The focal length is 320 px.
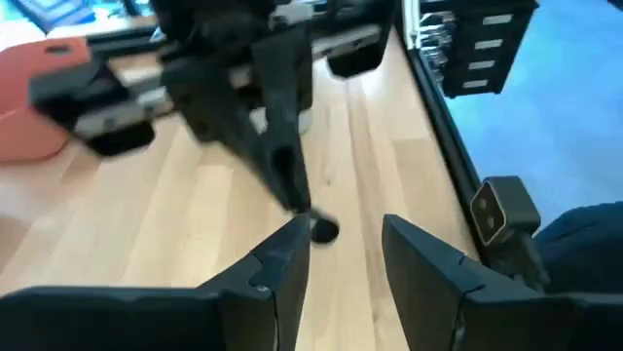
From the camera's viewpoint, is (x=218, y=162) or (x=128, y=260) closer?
(x=128, y=260)

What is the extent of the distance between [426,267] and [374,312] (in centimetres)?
20.4

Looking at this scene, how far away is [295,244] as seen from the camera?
0.09 metres

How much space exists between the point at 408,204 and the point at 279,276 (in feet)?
0.88

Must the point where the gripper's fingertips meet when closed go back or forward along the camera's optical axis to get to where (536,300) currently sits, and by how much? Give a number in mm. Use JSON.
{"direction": "back", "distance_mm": 67}

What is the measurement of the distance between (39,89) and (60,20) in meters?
3.81

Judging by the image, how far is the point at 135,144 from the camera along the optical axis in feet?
0.61

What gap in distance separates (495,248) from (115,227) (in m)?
0.38

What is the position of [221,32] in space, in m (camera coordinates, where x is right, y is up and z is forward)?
(-0.046, 0.072, 0.155)

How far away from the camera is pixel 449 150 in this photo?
34.6 cm

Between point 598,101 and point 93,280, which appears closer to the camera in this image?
point 93,280

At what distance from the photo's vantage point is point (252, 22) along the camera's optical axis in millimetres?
158

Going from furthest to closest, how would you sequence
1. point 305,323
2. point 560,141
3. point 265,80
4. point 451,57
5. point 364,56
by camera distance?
1. point 560,141
2. point 451,57
3. point 305,323
4. point 364,56
5. point 265,80

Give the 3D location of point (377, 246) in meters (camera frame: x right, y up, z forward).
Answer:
(0.058, -0.062, 0.291)

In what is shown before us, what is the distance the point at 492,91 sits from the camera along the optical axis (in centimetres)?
63.6

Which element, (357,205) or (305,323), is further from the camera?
(357,205)

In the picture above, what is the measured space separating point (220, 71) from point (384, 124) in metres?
0.28

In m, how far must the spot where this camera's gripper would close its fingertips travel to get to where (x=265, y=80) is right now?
0.08

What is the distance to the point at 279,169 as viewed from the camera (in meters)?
0.14

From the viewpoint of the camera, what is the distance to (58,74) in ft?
0.46

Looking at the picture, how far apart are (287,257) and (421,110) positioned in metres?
0.37

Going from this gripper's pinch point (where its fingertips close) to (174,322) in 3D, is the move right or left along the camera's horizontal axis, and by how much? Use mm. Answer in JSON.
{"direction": "left", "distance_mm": 26}

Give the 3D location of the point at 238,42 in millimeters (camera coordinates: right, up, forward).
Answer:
(-38, 69, 158)

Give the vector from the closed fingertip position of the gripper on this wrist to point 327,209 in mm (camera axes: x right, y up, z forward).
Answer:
(4, -12, 213)

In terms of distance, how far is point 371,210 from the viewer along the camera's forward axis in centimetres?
31.6

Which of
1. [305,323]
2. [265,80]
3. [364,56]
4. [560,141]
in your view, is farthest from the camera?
[560,141]

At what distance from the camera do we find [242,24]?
0.513 feet
